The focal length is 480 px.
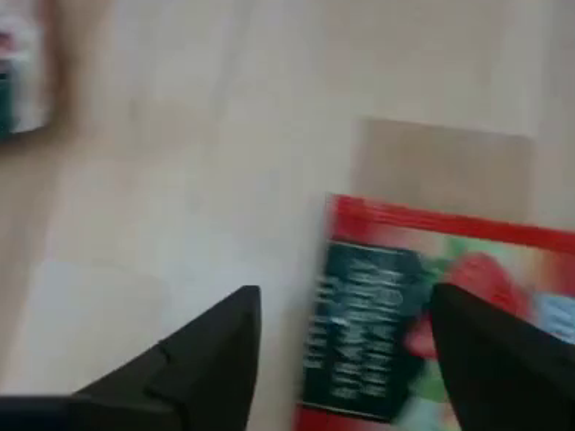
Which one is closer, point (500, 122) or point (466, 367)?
point (466, 367)

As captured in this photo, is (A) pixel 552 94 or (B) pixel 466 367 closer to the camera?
(B) pixel 466 367

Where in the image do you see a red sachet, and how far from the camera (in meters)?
[378,333], 0.120 meters

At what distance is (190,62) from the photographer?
0.479ft

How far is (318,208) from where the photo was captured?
13.0cm

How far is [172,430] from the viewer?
0.179 ft

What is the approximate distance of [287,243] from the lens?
0.130 m

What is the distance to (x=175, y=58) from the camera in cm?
14.7

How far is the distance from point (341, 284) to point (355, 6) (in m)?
0.082

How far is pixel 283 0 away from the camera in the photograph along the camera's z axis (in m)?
0.145

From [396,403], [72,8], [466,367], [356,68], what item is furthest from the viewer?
[72,8]

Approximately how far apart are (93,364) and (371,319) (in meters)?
0.077

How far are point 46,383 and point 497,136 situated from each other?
0.141 meters

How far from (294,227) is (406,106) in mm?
46

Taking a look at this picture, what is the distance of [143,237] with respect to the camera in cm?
13.7

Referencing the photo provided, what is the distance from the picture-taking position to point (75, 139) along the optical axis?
147mm

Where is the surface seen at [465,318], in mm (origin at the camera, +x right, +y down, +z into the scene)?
(32, 19, 85)

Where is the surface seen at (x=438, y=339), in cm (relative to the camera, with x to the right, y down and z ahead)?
(3.2, 2.6, 9.9)
